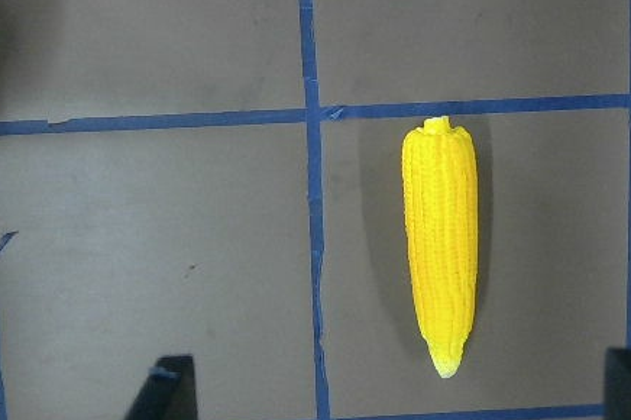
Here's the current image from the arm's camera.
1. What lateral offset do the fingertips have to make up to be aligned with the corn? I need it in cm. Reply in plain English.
Approximately 4.9 centimeters right.
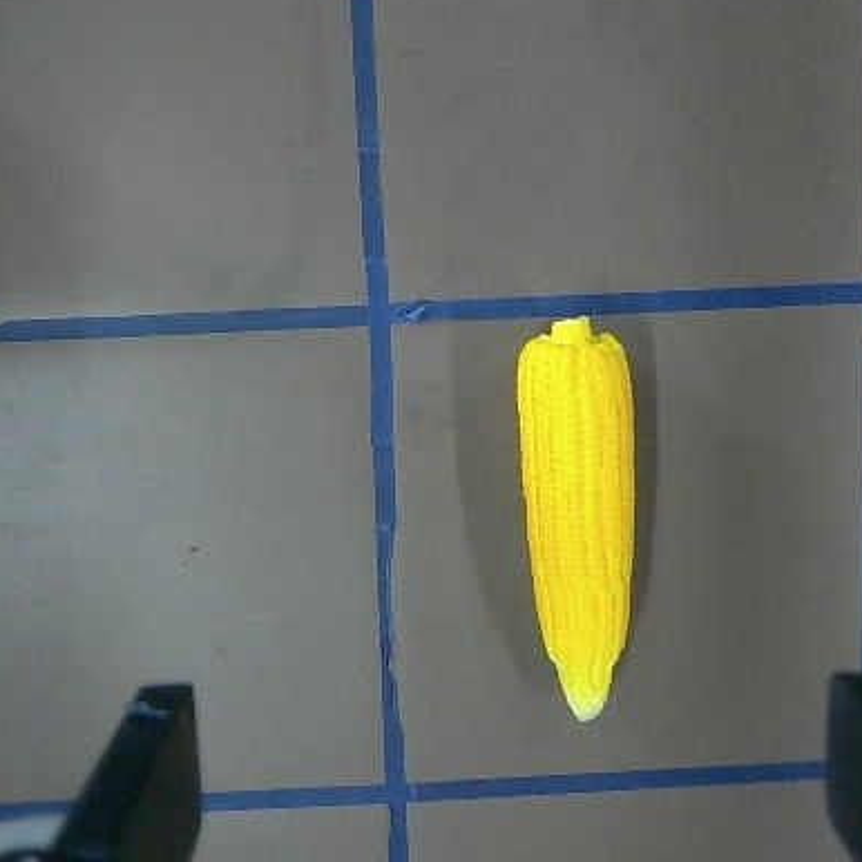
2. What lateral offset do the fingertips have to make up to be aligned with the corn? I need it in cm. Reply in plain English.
Approximately 5.1 centimeters right.
